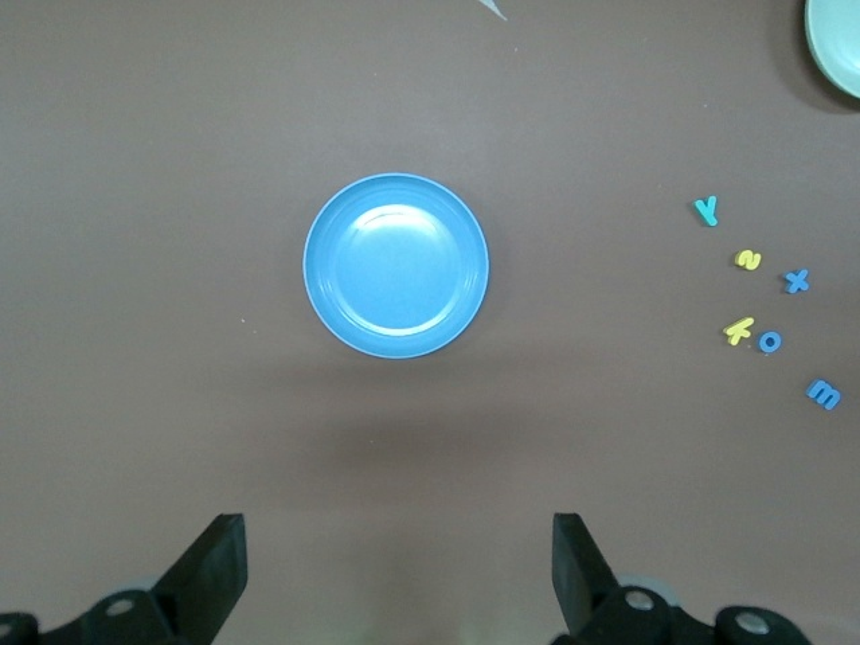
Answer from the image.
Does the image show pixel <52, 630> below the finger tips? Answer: Yes.
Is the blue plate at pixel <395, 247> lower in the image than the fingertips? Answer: No.
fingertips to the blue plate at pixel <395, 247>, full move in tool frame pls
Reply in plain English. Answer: I can touch the blue plate at pixel <395, 247> with my fingertips by moving 0.032 meters left, 0.114 meters up and 0.417 meters forward.
